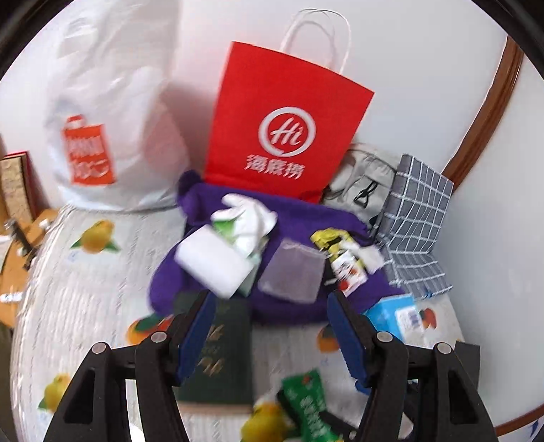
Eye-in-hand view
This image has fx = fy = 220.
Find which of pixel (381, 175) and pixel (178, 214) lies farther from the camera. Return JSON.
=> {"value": "pixel (381, 175)"}
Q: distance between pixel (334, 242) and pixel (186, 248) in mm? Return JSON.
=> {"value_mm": 253}
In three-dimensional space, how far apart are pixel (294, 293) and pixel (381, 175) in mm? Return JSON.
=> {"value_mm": 294}
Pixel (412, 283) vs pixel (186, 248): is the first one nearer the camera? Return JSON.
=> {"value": false}
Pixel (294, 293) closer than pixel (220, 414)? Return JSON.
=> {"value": false}
